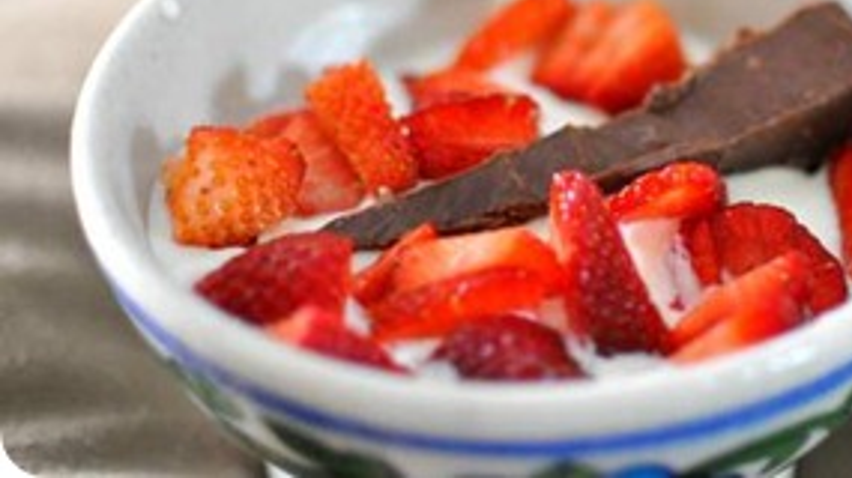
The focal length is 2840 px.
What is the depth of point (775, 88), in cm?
45.3
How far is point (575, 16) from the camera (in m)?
0.487
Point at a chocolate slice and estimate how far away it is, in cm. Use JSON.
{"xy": [680, 123], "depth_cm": 44.6}
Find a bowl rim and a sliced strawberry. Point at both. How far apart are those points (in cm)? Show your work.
Bowl rim: at (566, 398), depth ≈ 36.7 cm
Sliced strawberry: at (455, 303), depth ≈ 39.3 cm
Offset across the image ≈ 1.9 cm
Depth offset = 39.3 - 36.7 = 2.6 cm
Total distance = sqrt(offset across the image^2 + depth offset^2) = sqrt(1.9^2 + 2.6^2) = 3.2 cm
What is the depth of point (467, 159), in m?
0.442
